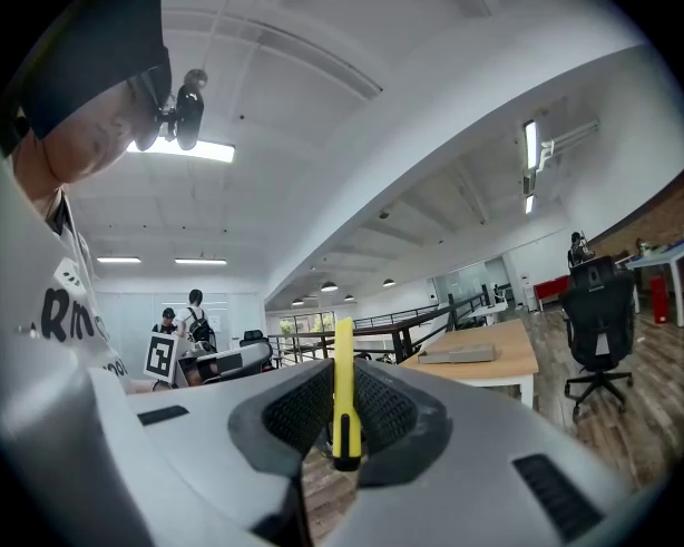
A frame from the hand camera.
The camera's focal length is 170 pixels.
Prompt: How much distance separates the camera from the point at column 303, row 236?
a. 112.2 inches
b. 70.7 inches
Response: a.

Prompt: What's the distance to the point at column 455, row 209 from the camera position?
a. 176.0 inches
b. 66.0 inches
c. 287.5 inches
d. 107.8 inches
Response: a.

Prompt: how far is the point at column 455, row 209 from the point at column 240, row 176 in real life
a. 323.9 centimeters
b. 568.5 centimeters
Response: b.

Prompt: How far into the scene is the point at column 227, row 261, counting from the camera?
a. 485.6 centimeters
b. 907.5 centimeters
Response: a.

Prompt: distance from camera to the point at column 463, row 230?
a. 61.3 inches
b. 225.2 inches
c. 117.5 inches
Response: b.

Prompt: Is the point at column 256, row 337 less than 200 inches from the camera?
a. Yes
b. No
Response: a.

